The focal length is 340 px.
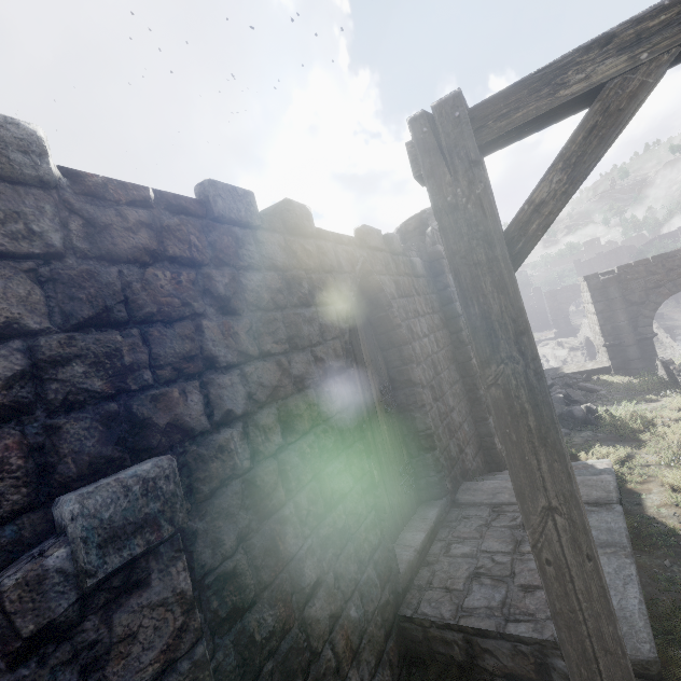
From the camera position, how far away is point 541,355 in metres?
42.0

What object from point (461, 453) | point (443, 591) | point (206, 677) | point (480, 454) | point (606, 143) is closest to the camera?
point (606, 143)

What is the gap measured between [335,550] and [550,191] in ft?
11.2

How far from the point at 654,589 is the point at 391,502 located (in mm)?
3253

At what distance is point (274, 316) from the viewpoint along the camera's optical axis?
3323 mm

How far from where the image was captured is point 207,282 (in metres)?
2.75

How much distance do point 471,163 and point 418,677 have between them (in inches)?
197

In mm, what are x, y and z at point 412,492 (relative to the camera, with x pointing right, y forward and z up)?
(1168, 5598, -2479)

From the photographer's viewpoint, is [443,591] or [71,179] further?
[443,591]

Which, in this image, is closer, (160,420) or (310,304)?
(160,420)

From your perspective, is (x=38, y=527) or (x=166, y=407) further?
(x=166, y=407)

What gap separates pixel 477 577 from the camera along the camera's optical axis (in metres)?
4.24

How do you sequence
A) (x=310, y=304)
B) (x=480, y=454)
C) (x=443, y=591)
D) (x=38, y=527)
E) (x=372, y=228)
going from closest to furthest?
1. (x=38, y=527)
2. (x=310, y=304)
3. (x=443, y=591)
4. (x=372, y=228)
5. (x=480, y=454)

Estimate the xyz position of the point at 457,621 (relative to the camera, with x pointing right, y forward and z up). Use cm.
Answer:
(127, 372, -304)

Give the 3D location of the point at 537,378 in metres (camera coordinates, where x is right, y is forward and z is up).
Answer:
(0.96, 1.67, -0.19)

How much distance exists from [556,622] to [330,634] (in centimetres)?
206

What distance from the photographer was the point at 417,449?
5857 millimetres

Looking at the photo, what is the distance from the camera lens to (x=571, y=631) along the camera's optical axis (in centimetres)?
173

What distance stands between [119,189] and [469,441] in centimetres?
747

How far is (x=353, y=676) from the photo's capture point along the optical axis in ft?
10.3

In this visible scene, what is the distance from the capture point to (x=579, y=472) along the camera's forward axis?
6.17 metres

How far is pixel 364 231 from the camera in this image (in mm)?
5394

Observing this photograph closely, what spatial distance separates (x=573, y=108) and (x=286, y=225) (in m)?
2.72
